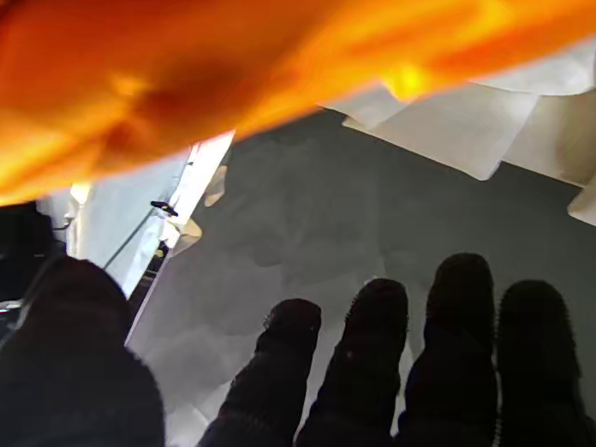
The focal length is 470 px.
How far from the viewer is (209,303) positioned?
3.188 feet

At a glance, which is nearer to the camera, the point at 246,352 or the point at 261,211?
the point at 246,352

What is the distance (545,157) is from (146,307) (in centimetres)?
92.3

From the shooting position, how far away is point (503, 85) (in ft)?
2.32

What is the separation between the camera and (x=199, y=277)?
1.03 meters

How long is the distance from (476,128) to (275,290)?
17.09 inches

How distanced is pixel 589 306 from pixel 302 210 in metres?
0.50

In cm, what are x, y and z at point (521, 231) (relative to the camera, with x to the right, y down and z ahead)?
(29.6, 1.1, 60.7)

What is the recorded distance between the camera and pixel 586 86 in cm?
62.4

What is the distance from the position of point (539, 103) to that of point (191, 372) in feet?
2.57

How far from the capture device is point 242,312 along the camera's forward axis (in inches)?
35.06

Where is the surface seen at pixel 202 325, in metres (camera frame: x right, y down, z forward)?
(-0.196, 0.212, 0.964)

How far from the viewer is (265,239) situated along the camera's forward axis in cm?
91.9

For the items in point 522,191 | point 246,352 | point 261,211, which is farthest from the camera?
point 261,211

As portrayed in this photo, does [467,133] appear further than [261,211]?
No

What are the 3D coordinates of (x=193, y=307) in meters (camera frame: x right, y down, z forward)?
(-0.224, 0.182, 1.004)

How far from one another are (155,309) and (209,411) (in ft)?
1.11

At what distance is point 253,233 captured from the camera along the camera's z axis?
0.95 meters

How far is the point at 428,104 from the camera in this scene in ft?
2.63

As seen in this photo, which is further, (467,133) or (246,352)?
(246,352)

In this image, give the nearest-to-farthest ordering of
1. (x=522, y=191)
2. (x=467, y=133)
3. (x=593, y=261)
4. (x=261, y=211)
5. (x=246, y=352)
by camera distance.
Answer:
(x=593, y=261) < (x=522, y=191) < (x=467, y=133) < (x=246, y=352) < (x=261, y=211)

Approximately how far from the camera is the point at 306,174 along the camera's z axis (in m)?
0.91

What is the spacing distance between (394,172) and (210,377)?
51.6 cm
